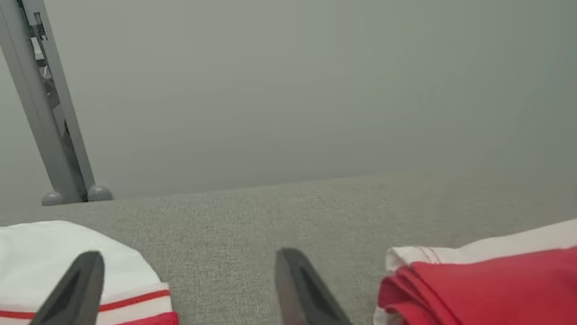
0.64 metres — is point 512,197 closer than that to the camera?
Yes.
Farther one, point 321,309 or point 17,40?
Point 17,40.
quick q: the grey post at 21,36 under 1.1 metres from the cam?
Yes.
What's the depth of point 573,150 in this frame? Round it.
0.71 metres.
Can you tell how far point 45,15 is from the camera? Round it.
0.53 metres.
Say the depth of point 331,28. Round it.
0.60 metres.
